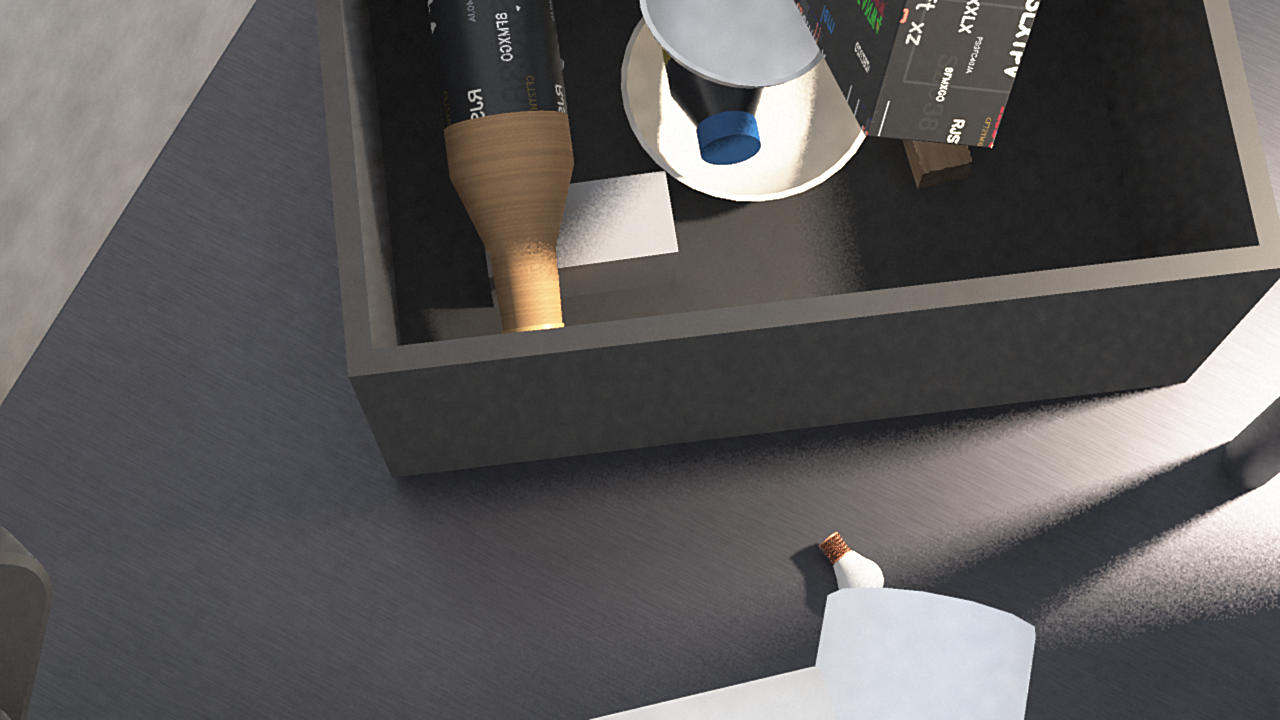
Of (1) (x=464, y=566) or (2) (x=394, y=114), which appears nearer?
(1) (x=464, y=566)

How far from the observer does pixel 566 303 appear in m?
1.04

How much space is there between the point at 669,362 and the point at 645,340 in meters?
0.03

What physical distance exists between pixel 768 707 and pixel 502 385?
0.33m

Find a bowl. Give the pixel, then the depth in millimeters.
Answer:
[735,39], 979 millimeters

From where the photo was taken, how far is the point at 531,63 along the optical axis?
96.2cm

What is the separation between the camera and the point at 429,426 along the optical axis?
3.075ft

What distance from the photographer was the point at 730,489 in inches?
39.92

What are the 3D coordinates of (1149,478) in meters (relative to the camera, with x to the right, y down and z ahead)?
(0.252, 0.059, 1.018)

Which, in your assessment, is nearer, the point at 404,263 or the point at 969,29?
the point at 969,29

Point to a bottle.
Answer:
[507,142]

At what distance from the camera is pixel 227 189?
105.9 cm

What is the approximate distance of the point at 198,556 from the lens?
3.286 feet

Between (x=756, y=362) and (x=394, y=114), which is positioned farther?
(x=394, y=114)

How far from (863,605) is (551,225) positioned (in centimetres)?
41.7

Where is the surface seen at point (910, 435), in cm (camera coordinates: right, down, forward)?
(13.5, 3.8, 102.3)

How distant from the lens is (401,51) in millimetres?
1080

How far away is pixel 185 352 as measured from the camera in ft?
3.39

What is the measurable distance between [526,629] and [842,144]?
291 millimetres
